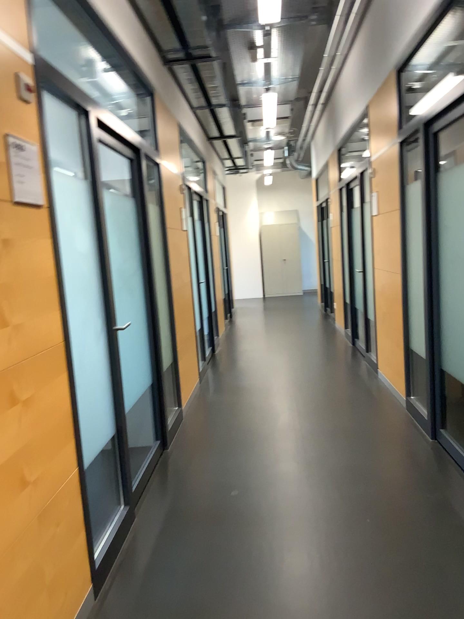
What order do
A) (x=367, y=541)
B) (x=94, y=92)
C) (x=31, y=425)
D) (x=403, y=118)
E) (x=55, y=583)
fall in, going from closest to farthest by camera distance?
1. (x=31, y=425)
2. (x=55, y=583)
3. (x=367, y=541)
4. (x=403, y=118)
5. (x=94, y=92)

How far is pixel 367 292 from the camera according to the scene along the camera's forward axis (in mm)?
4980

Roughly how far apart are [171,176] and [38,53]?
226 cm

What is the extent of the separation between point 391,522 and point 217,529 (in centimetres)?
84

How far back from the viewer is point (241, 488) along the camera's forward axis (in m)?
2.95

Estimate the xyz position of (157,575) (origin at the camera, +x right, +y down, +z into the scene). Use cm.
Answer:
(-33, 115, 221)

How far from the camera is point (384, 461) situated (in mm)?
3146

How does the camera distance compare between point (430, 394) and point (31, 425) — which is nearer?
point (31, 425)

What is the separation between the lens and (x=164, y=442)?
11.8 ft

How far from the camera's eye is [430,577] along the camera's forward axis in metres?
2.08

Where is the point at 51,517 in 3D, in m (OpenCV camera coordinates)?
(-0.62, 0.72, 1.76)

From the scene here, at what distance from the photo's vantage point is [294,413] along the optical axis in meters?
4.16

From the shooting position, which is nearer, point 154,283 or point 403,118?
point 403,118

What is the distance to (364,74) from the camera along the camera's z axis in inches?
174

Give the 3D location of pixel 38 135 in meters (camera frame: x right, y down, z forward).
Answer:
(-0.69, -0.61, 1.84)

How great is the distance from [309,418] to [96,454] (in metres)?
2.09

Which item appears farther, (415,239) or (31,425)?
(415,239)

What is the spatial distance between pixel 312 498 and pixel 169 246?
224cm

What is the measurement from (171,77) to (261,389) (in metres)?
3.07

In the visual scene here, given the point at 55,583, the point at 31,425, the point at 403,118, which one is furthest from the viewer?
the point at 403,118

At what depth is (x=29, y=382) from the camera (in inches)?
65.6

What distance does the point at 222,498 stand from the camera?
9.35 feet

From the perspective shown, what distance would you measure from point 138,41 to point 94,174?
178 cm
